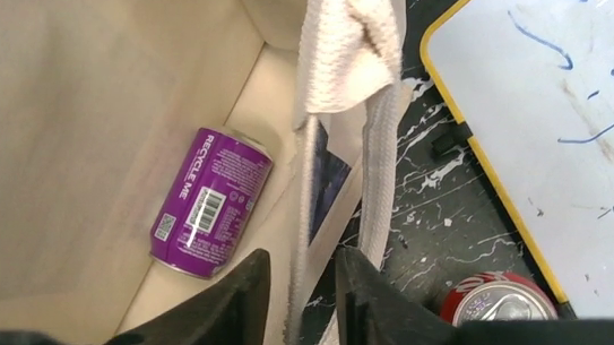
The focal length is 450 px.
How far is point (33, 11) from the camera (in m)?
0.212
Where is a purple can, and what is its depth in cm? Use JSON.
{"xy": [210, 203], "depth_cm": 33.1}
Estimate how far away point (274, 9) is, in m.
0.325
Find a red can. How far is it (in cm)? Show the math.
Position in the image: (496, 300)
Opposite edges: (444, 300), (544, 293)
Apparent size = √((544 - 444)² + (300 - 293)²) = 100 px
True size ≈ 5.3 cm
Depth = focal length × true size / apparent size = 450 × 5.3 / 100 = 23.9 cm
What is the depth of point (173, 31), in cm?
29.8
